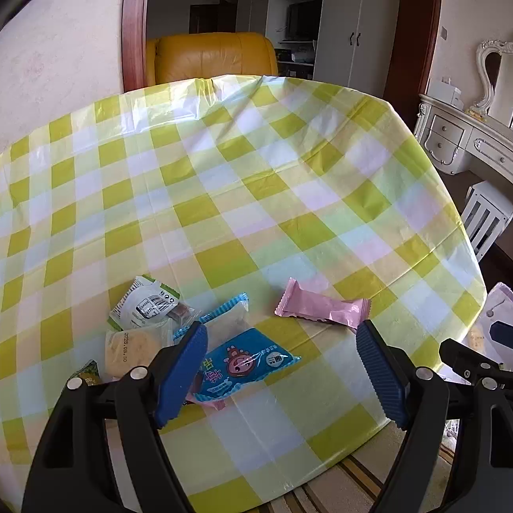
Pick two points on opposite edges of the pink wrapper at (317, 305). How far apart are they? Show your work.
Physical size ≈ 8.0 cm
Edges: (282, 296), (365, 319)
Size in pixels = √((365 - 282)² + (319 - 296)²) = 86 px
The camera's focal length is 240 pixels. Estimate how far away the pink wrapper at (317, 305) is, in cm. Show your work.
Depth = focal length · physical size / size in pixels = 240 · 8.0 / 86 = 22.3 cm
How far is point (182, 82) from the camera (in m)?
0.377
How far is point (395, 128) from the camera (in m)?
0.302
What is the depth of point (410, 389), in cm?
6.6
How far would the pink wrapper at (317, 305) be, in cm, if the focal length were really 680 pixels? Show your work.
Depth = focal length · physical size / size in pixels = 680 · 8.0 / 86 = 63.3 cm
